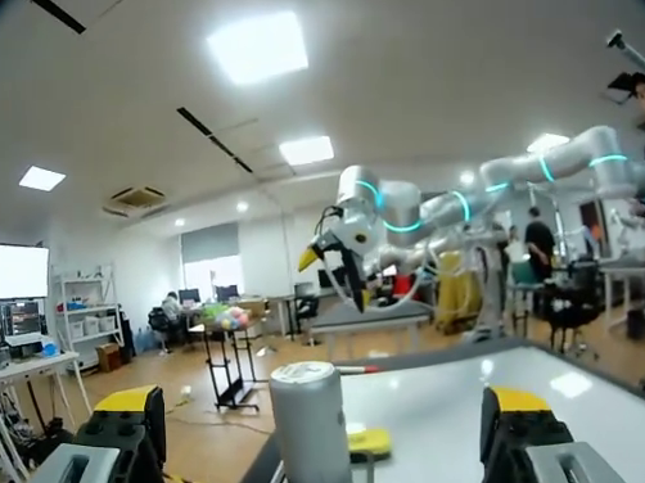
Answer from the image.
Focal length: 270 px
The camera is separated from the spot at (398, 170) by 4.21 meters.
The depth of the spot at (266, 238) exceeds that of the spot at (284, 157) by 1.81 meters.
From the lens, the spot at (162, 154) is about 2.63 meters away.
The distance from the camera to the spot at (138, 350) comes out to 3.86 meters.
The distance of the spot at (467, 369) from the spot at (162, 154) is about 3.30 meters.
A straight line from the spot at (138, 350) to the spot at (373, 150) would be 5.16 meters long.
